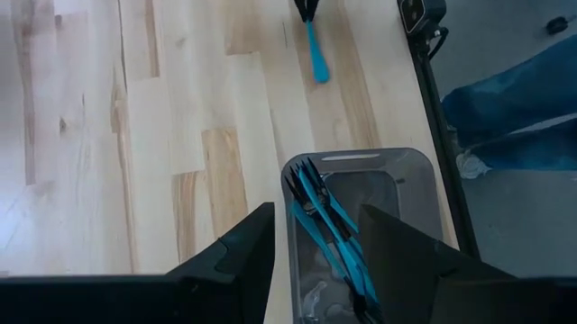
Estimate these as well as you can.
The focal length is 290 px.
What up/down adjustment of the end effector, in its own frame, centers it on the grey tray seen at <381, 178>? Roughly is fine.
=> 0.08 metres down
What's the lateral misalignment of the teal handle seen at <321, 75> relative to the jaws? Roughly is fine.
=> 0.03 metres to the right
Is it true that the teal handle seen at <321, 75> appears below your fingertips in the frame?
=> no
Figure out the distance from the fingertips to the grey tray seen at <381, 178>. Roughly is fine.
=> 0.25 metres
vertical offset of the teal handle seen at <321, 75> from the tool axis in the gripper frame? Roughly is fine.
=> 0.04 metres up
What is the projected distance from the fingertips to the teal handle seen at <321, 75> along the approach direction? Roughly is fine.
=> 0.28 metres
